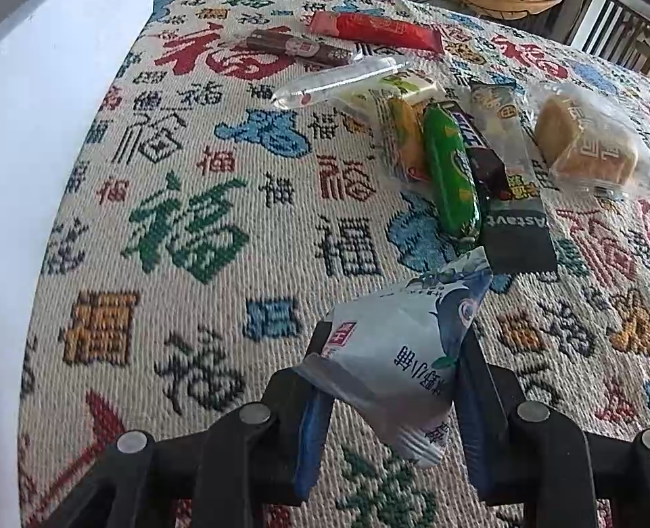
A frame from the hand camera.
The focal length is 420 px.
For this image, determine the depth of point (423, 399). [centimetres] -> roughly 9.0 cm
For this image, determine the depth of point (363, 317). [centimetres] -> roughly 10.0 cm
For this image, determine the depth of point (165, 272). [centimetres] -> roughly 17.7 cm
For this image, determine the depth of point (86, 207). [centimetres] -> roughly 19.1 cm
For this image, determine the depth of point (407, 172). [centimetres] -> roughly 23.4 cm
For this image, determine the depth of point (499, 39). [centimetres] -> roughly 47.9 cm
